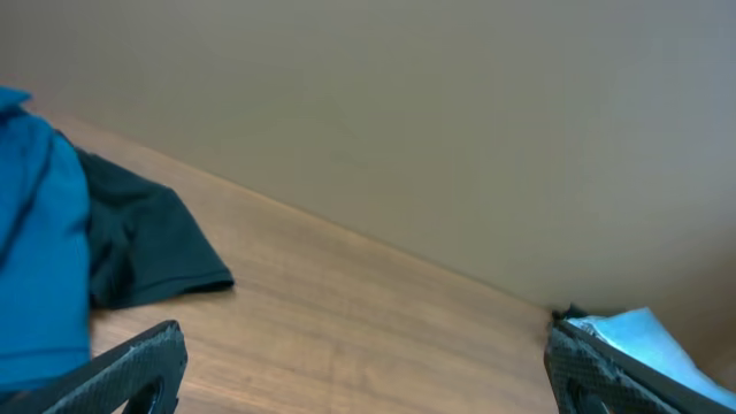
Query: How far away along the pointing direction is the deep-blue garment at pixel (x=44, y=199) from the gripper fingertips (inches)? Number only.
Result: 10.0
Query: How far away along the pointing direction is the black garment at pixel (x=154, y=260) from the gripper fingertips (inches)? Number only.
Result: 9.7
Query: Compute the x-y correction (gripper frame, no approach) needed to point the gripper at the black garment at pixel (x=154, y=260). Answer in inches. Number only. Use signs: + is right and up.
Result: -8.6, -5.7
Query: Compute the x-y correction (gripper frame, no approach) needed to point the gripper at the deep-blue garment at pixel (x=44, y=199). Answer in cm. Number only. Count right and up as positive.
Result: -31.4, -7.8
